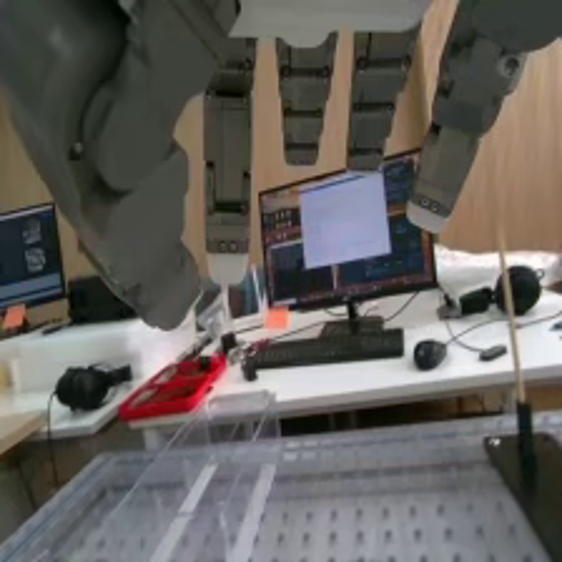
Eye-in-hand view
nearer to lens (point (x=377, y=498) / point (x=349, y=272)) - Point (x=377, y=498)
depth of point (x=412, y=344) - 88.6 cm
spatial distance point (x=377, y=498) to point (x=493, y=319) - 76.5 cm
